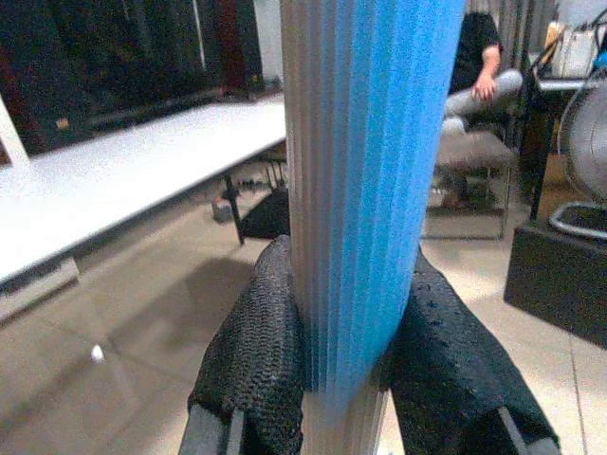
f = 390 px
I need to know: is the blue handle located at (369, 191) over 10 centimeters from the camera?
=> No
camera to the spot at (583, 178) distance pls
Give it in centimetres.
=> 111.1
Taking 6 centimeters as the threshold, is the spot at (369, 373) beyond it from the camera?
=> Yes
does the spot at (320, 374) exceed 11 centimeters in distance from the camera
=> No
